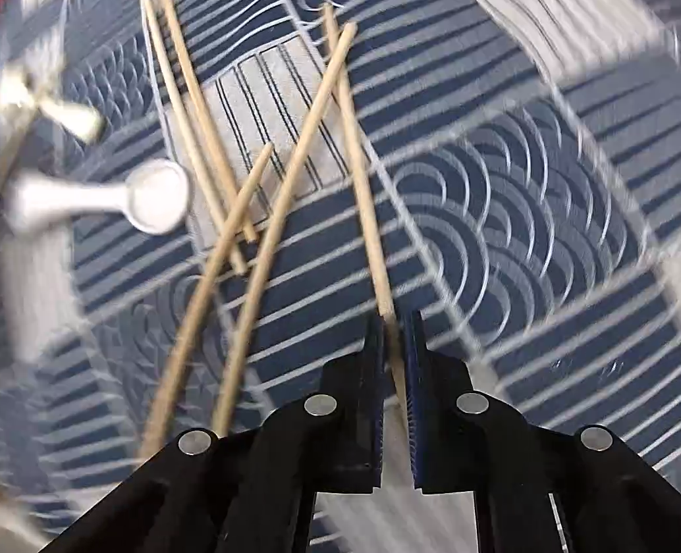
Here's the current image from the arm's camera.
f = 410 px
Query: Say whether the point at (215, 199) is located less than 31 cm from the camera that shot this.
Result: yes
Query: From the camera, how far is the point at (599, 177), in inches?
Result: approx. 4.7 in
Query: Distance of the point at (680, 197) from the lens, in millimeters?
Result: approx. 109 mm
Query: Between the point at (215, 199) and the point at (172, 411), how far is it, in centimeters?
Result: approx. 8.7 cm
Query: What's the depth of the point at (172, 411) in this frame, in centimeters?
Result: approx. 15.0 cm
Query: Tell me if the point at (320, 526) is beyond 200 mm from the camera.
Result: no
